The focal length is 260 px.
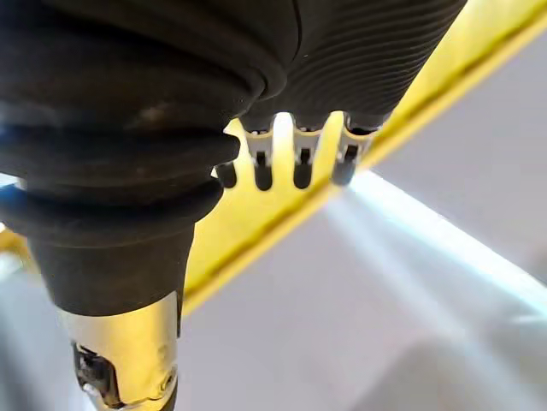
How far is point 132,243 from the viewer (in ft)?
0.20

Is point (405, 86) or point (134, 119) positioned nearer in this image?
point (134, 119)

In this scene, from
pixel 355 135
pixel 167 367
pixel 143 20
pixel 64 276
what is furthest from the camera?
pixel 355 135

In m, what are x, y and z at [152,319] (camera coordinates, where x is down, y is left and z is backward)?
(0.031, 0.034, -0.077)

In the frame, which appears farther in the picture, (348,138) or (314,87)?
(348,138)

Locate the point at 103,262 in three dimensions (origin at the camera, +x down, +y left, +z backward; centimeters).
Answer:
(1.2, 4.0, -6.4)

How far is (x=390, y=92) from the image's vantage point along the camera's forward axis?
95mm

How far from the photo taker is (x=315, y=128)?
0.13 m

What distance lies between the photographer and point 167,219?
0.206ft

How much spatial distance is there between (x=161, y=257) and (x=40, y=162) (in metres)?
0.03

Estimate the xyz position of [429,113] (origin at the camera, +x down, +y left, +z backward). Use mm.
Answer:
(-307, -490, -776)

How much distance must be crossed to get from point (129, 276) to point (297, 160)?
12.9cm

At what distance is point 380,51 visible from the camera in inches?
3.03

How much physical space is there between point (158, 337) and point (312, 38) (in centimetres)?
10.0

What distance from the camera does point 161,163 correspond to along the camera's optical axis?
5.5 cm

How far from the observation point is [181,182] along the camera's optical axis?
0.07 metres

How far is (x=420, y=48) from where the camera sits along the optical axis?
0.257ft

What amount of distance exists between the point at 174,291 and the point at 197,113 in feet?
0.17

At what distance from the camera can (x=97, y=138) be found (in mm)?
50

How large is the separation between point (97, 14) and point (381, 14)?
0.06 metres

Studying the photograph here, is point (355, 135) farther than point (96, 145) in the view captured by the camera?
Yes

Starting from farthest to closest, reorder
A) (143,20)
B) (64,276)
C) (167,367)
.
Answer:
(167,367)
(64,276)
(143,20)

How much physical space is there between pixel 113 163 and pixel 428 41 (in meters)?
0.09
